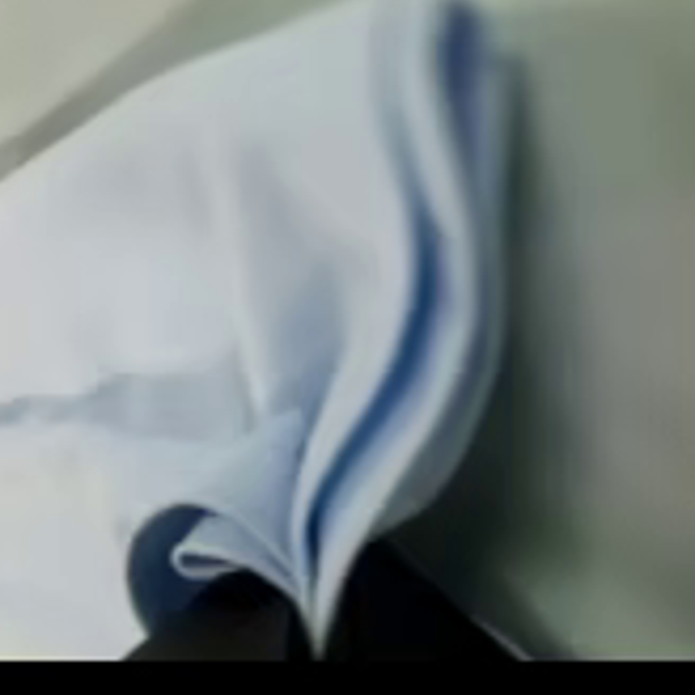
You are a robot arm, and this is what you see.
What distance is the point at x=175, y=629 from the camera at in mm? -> around 138 mm
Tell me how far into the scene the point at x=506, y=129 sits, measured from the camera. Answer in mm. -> around 143 mm
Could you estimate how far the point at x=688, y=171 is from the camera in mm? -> around 127 mm
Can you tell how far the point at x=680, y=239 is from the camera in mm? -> around 130 mm
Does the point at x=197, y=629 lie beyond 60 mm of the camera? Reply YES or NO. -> YES
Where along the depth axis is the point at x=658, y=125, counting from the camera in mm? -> around 127 mm
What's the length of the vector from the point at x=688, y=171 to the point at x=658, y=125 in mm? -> around 7 mm
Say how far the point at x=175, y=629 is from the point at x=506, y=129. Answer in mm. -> around 87 mm
